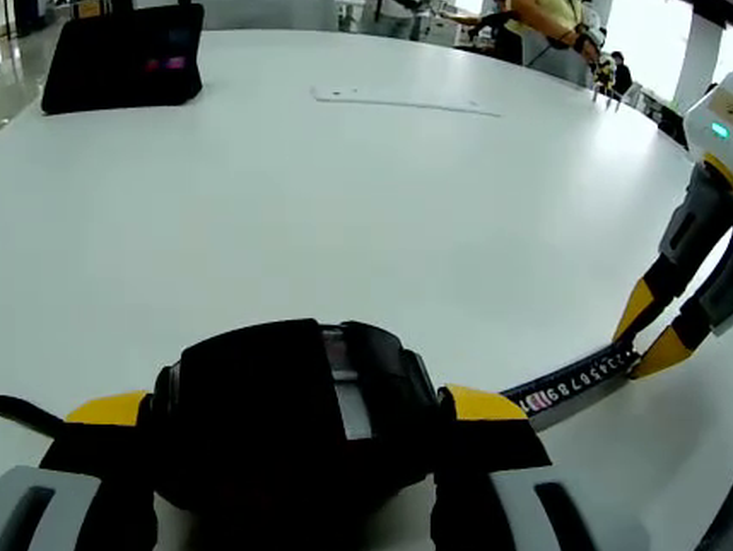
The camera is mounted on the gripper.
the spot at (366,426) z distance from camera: 7.3 cm
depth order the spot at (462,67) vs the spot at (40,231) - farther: The spot at (462,67)
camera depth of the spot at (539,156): 44.3 cm
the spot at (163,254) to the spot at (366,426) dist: 18.8 cm
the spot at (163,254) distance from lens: 20.2 cm
